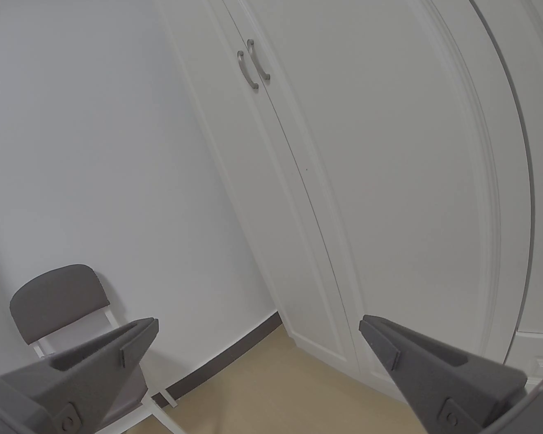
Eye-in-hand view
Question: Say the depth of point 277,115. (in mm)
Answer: About 439 mm

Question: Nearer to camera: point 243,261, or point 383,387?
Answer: Point 383,387

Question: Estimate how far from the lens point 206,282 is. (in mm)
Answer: About 926 mm

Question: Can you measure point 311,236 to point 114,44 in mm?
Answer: About 1232 mm

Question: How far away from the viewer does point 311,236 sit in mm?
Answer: About 526 mm

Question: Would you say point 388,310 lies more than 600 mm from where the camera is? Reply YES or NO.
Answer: NO

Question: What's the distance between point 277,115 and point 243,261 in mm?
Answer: About 769 mm

